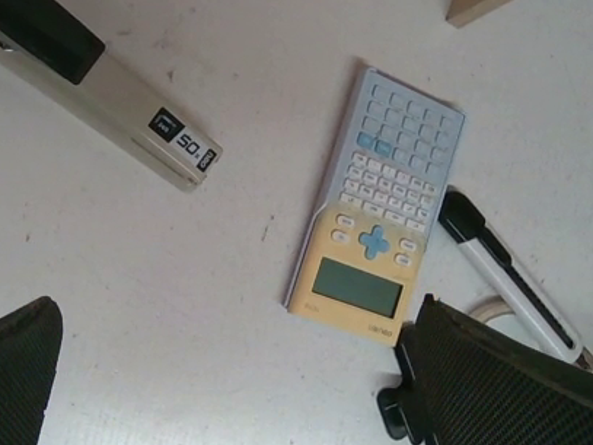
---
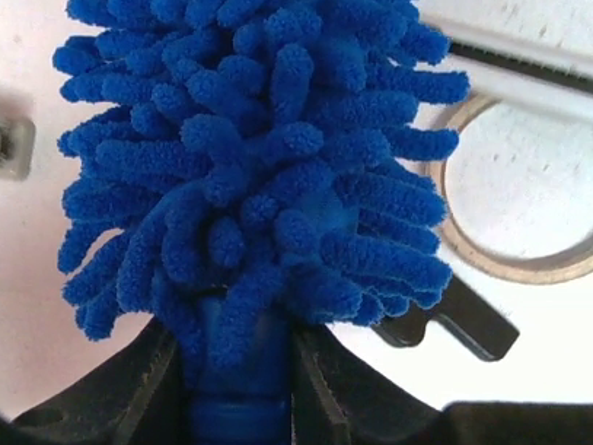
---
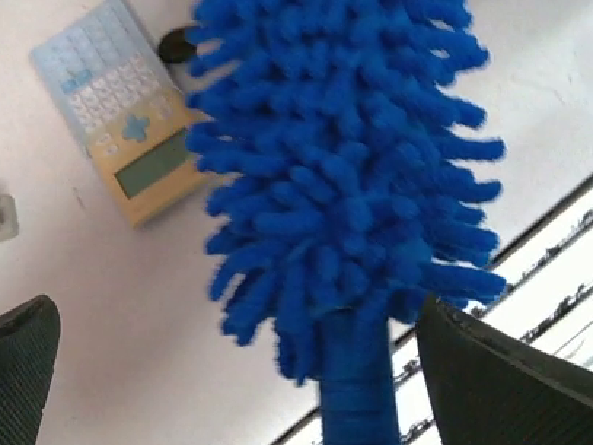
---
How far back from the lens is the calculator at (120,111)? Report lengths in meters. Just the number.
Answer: 0.396
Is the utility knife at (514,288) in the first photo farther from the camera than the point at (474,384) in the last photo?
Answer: yes
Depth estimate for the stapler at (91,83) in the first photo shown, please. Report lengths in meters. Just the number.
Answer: 0.275
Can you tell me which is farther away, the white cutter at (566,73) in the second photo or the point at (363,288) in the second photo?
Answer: white cutter at (566,73) in the second photo
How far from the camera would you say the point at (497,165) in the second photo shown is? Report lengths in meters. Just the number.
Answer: 0.274
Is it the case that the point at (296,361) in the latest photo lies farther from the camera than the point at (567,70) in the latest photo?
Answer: no
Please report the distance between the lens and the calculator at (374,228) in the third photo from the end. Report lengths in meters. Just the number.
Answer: 0.364
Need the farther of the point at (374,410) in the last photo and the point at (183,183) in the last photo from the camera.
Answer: point at (183,183) in the last photo
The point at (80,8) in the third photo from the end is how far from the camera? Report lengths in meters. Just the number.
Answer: 0.317
